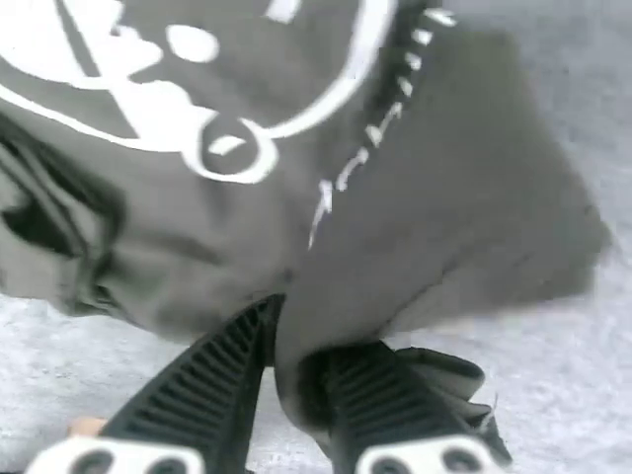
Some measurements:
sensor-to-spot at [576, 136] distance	14.3cm
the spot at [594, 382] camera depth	19.8cm
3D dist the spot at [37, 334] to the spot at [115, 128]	13.1cm
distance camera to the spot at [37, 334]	21.8cm
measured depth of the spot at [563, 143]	14.3cm
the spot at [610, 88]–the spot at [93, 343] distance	23.6cm
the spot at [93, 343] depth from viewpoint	21.8cm
